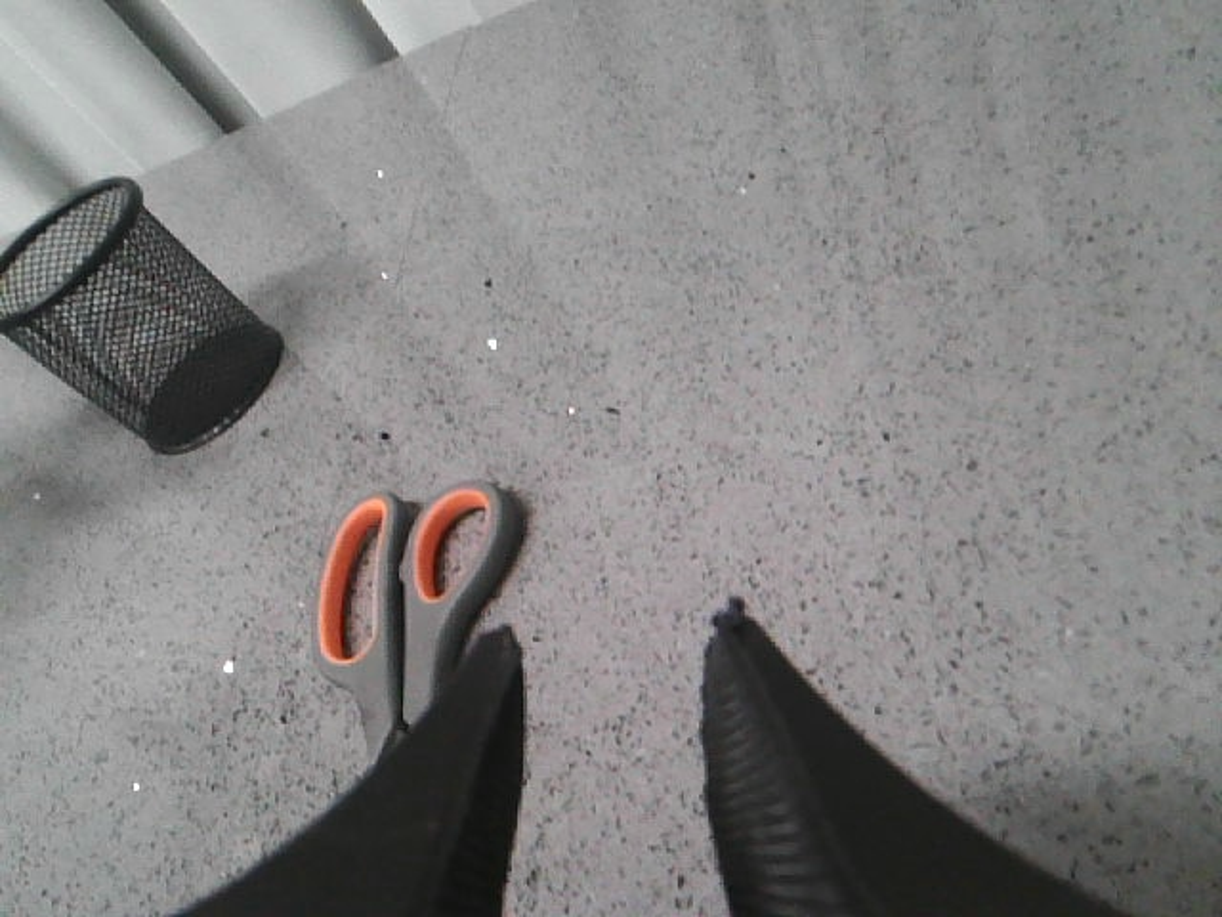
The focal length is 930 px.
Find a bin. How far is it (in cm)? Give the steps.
Pixel: (134, 314)
Edges: (68, 385), (200, 261)
Apparent size = √((200 - 68)² + (385 - 261)²) = 181 px
True size ≈ 8.0 cm
Depth = focal length × true size / apparent size = 930 × 8.0 / 181 = 41.1 cm
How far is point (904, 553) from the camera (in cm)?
25.2
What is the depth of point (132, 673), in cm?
36.7
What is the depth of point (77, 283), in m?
0.381
